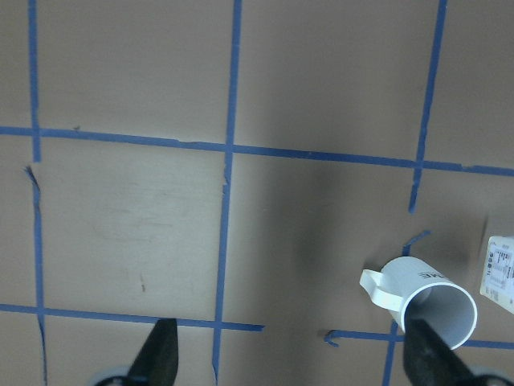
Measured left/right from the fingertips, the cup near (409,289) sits 16 cm to the right.
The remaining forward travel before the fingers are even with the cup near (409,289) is 27 cm.
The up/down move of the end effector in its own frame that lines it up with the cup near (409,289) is 9 cm down.
